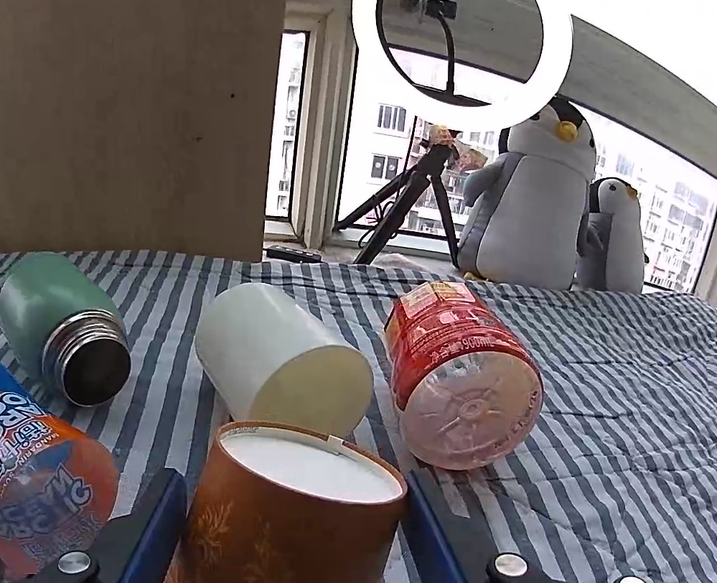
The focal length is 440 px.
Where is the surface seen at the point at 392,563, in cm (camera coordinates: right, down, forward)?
(2.0, 12.3, 17.5)

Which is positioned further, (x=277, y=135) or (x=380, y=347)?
(x=277, y=135)

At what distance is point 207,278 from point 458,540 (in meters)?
0.40

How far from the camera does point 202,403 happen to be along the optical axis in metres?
0.26

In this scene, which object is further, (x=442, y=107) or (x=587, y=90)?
(x=587, y=90)

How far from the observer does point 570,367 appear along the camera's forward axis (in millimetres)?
397

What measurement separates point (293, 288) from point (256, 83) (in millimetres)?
255

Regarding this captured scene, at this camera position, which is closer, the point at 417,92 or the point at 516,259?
the point at 417,92

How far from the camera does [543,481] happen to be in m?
0.24

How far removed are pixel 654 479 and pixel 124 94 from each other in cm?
65.7

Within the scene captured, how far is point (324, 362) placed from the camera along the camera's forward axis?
0.693ft

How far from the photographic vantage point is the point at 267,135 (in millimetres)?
498

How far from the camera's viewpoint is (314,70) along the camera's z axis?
0.55 meters

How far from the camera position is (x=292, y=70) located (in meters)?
0.57

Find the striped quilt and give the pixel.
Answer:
(683, 474)

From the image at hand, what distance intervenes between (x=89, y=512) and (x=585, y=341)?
49.6 cm

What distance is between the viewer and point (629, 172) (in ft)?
2.33

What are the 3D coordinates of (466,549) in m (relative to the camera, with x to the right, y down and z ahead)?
(0.025, 0.053, 0.080)
